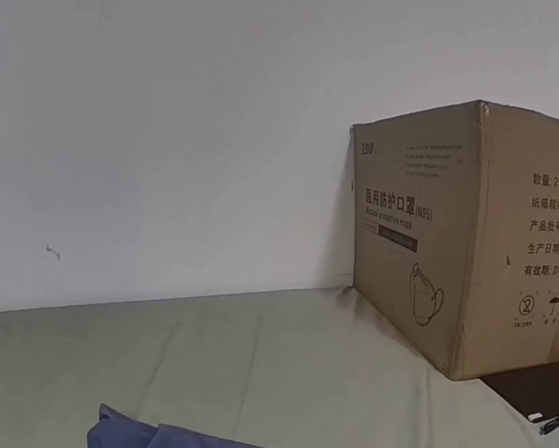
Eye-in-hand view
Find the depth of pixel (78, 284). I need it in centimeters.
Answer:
109.4
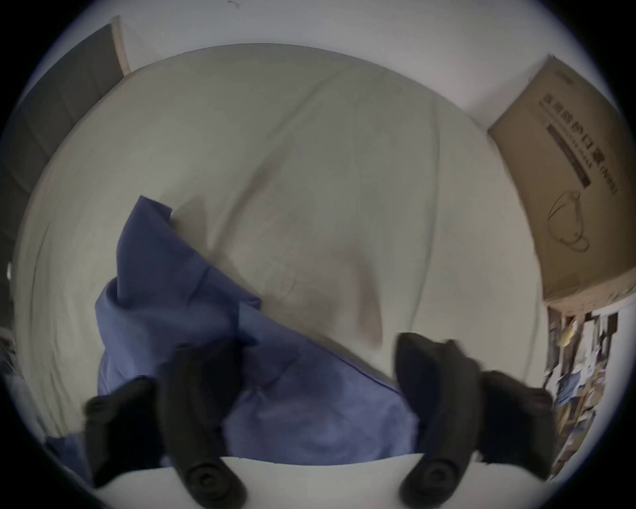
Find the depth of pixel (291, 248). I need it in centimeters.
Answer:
12.1
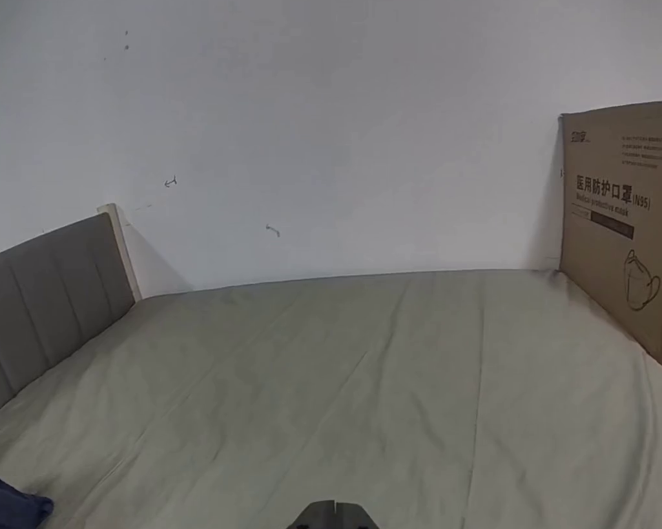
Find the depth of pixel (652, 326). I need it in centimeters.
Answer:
54.9
